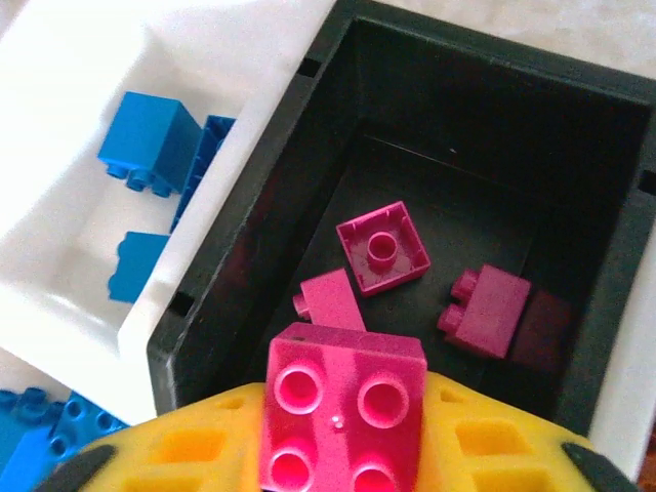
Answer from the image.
the surface at (353, 138)–the surface at (601, 349) distance: 13.8 cm
the black tray near (482, 46) to the surface at (372, 238) dist: 8.2 cm
the magenta brick near (344, 405) z distance from camera: 7.9 cm
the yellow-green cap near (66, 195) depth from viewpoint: not in the image
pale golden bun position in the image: not found
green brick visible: no
the surface at (270, 192) distance from viewpoint: 13.5 cm
